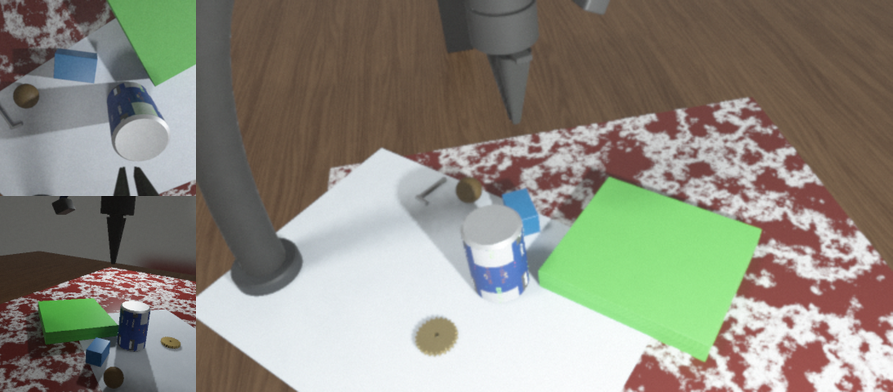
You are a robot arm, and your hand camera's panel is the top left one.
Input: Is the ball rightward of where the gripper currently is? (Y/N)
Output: N
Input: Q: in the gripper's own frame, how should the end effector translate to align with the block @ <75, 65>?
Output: left: 49mm; up: 16mm
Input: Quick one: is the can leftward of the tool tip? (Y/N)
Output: N
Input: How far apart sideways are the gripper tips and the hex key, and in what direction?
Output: left: 176mm
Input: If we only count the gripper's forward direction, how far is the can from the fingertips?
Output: roughly 105mm
